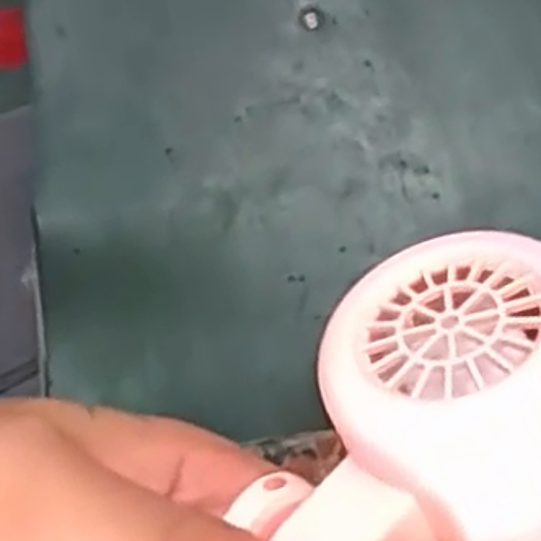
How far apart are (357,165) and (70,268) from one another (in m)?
0.094

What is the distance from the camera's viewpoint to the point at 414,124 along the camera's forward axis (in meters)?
0.317

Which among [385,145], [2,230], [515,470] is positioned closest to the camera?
[515,470]

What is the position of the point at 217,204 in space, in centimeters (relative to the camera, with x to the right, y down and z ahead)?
(-1.7, -2.1, 31.8)

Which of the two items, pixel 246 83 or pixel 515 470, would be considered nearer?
pixel 515 470

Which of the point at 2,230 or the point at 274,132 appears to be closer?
the point at 274,132

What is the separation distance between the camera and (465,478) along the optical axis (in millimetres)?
187

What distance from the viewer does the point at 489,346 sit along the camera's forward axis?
19.0 cm

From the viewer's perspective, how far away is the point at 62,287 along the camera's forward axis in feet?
1.028

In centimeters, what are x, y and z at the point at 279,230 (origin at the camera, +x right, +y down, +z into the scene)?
(0.3, -1.3, 31.4)

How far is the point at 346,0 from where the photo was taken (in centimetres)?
32.5

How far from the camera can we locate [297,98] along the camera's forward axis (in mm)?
319

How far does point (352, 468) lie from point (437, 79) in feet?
0.528

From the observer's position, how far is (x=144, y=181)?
0.320 meters

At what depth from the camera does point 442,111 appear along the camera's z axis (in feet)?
1.045

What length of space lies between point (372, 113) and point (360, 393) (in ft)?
0.472

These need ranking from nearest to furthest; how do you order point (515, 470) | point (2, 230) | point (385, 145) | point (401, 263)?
point (515, 470) < point (401, 263) < point (385, 145) < point (2, 230)

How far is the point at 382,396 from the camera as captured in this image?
192 millimetres

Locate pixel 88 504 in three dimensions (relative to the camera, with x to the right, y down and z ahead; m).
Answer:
(-0.032, 0.041, 0.188)

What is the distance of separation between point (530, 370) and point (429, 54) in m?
0.168

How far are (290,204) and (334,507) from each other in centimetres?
13.6

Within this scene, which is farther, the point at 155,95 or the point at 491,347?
the point at 155,95
